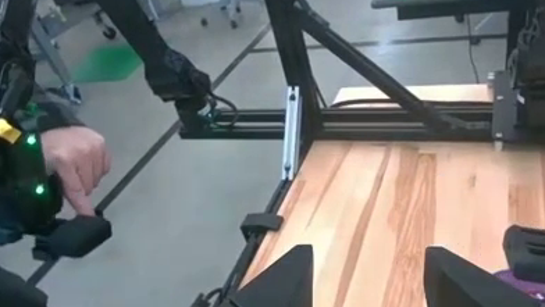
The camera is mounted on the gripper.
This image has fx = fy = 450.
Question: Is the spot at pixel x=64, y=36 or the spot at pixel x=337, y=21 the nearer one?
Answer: the spot at pixel x=337, y=21

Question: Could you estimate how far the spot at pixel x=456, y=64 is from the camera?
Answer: 2.64 m

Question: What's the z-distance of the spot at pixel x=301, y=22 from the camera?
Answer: 0.68 m

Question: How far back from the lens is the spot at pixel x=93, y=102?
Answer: 3.56 m

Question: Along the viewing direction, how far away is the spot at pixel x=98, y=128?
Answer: 3.16 m

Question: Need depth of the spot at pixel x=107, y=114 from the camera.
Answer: 3.31 m

